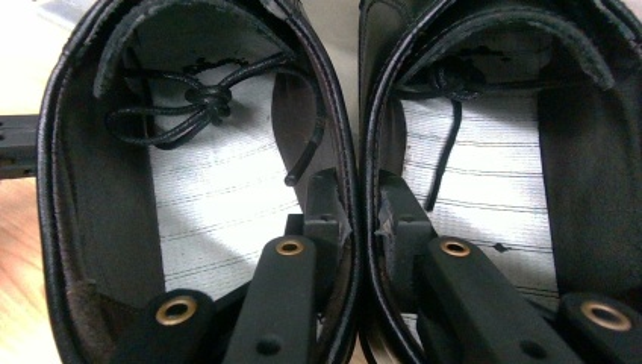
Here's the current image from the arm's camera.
Q1. Roughly how much farther back than point x=497, y=284 is point x=32, y=231, in centimeters?
A1. 14.9 cm.

Q2. If I'm looking through this camera, how far away is point x=423, y=232, in centimeters?
A2. 7.8 cm.

Q3. Which one is closer to the lens, point x=560, y=263 or point x=371, y=216, in this image?
A3. Point x=371, y=216.

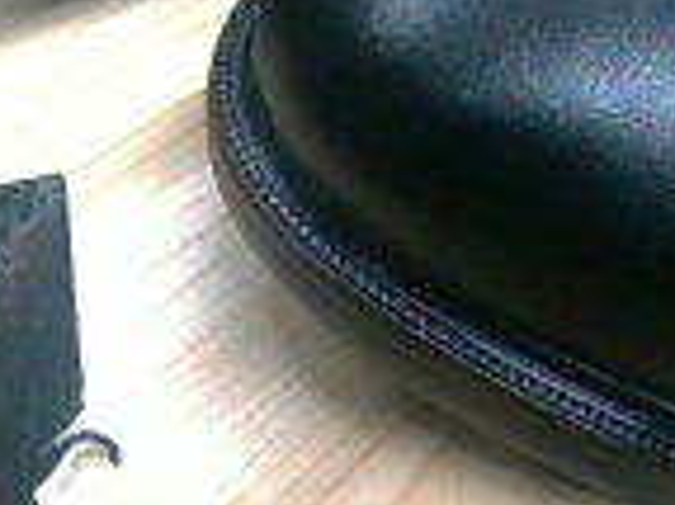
Q4. Roughly how much farther back than point x=403, y=21 is point x=110, y=370, in centimeters?
A4. 3.8 cm.

Q5. If I'm looking through this camera, how far away is point x=328, y=276, in centimeters?
A5. 10.3 cm.

Q6. Which one is closer to the lens, point x=535, y=469 or point x=464, y=318, in this image?
A6. Point x=464, y=318.

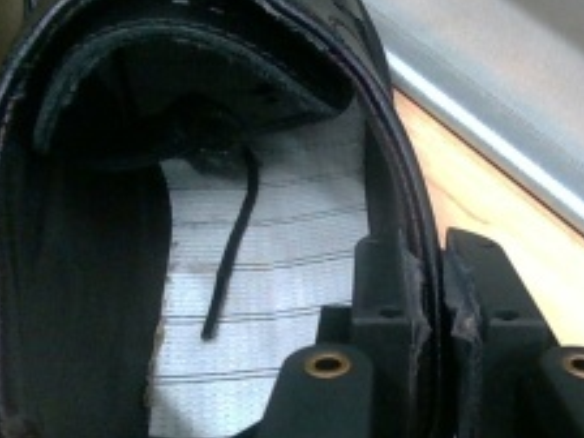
Q7. If I'm looking through this camera, how far away is point x=342, y=434, in centimeters?
A7. 6.0 cm.

Q8. Which one is closer to the lens, point x=256, y=149 or point x=546, y=410, in this image?
A8. Point x=546, y=410.

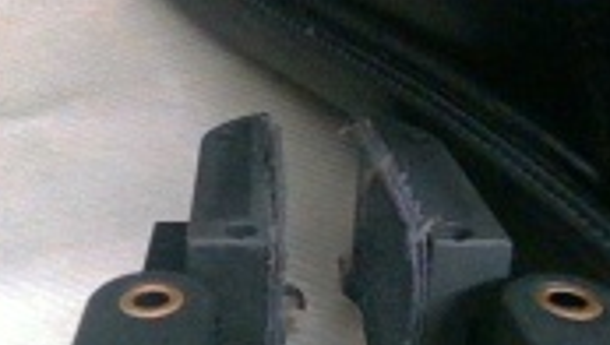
Q9. If I'm looking through this camera, how far away is point x=513, y=47, in centimeters?
A9. 8.7 cm.

Q10. Which one is closer to the lens, point x=104, y=198 or point x=414, y=100, in this image?
A10. Point x=414, y=100.

